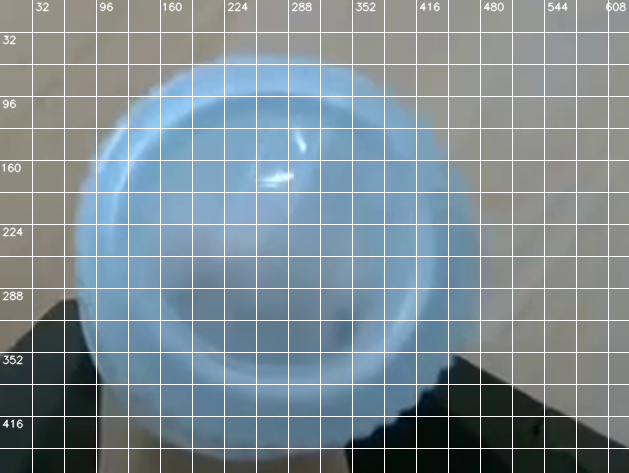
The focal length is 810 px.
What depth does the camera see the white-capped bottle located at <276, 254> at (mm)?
77mm or so.
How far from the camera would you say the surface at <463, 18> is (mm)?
The depth is 162mm.
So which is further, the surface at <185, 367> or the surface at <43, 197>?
That would be the surface at <43, 197>.
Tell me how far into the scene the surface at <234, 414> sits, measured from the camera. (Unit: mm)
About 75mm from the camera.
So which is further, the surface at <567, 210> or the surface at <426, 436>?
I'd go with the surface at <567, 210>.
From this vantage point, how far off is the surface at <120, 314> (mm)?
Estimated at 73mm.
